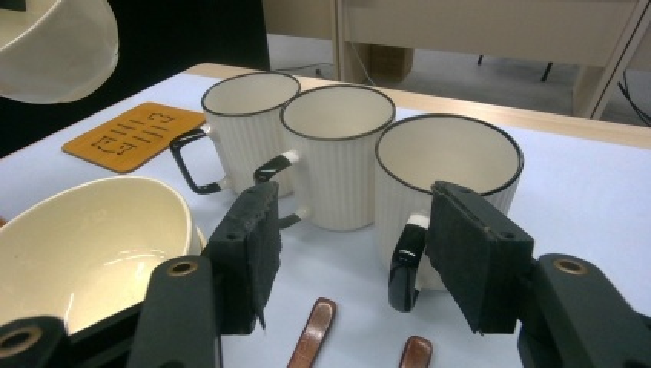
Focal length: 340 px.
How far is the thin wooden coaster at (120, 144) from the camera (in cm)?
44.1
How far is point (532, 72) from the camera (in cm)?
207.9
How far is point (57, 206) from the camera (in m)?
0.198
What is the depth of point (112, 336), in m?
0.061
